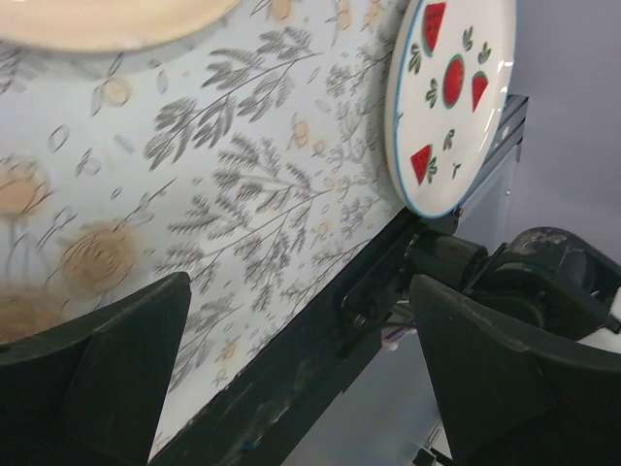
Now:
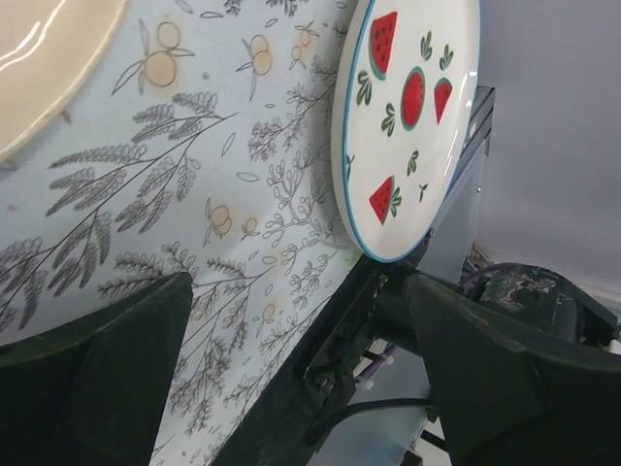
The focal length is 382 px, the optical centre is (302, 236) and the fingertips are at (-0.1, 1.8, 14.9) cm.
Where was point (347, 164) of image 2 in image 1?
[397, 117]
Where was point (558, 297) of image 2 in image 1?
[568, 247]
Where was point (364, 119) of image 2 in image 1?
[412, 86]
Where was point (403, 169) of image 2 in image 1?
[440, 142]
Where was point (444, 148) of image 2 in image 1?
[477, 134]
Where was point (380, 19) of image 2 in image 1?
[432, 5]
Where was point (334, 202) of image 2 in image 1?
[382, 151]
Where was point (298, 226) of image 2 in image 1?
[353, 163]
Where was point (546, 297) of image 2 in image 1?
[557, 246]
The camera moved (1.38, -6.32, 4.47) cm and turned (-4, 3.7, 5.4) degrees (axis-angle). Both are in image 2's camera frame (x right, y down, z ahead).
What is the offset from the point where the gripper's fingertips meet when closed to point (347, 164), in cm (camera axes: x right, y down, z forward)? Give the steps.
Same point in image 1: (397, 117)
Lens distortion: small
Corrected for the turn = (397, 117) rotated by (4, -3.7, -5.4) degrees = (360, 81)
Disparity in y = 81 − 164 = -83 px
Pixels from centre = 81 − 236 = -155 px
Depth = (focal length × move down − pixels from centre × move ahead) / disparity = (382 × (-6.32) − (-155) × 4.47) / (-83) = (-2414.24 − (-692.85)) / (-83) = -1721.39 / (-83) = 20.7 cm
Right of the camera = (x − centre x) × depth / focal length = (347 − 302) × 20.7 / 382 = 2.4 cm
Down from the camera = (y − centre y) × depth / focal length = (164 − 236) × 20.7 / 382 = -3.9 cm
Offset = (right, down, depth) − fingertips = (2.4, -3.9, 20.7) − (-0.1, 1.8, 14.9) = (2.5, -5.7, 5.8) cm
Would closing now pinch that exact spot? no
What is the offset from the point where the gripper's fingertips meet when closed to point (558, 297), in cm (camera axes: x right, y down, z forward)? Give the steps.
Same point in image 1: (568, 247)
Lens distortion: small
Corrected for the turn = (568, 247) rotated by (4, -3.7, -5.4) degrees = (532, 197)
Disparity in y = 197 − 297 = -100 px
Pixels from centre = 197 − 236 = -39 px
Depth = (focal length × move down − pixels from centre × move ahead) / disparity = (382 × (-6.32) − (-39) × 4.47) / (-100) = (-2414.24 − (-174.33)) / (-100) = -2239.91 / (-100) = 22.4 cm
Right of the camera ≈ 15.2 cm
Down from the camera ≈ 3.6 cm
Offset = (right, down, depth) − fingertips = (15.2, 3.6, 22.4) − (-0.1, 1.8, 14.9) = (15.3, 1.8, 7.5) cm
Would closing now pinch that exact spot? no
